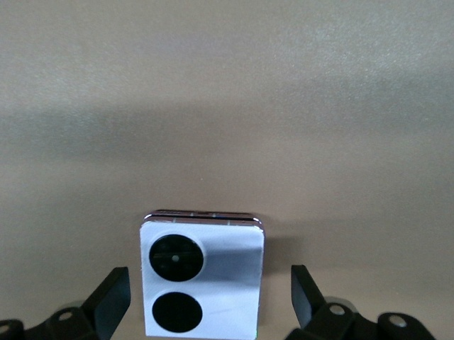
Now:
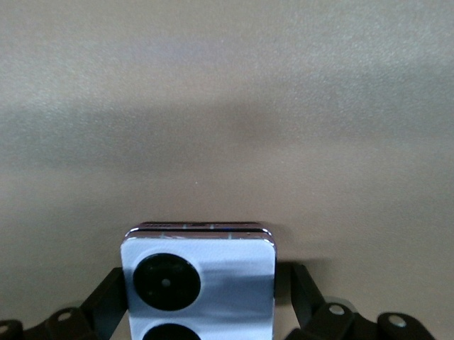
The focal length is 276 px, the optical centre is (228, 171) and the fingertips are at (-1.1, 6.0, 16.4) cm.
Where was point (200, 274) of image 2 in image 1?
[203, 252]
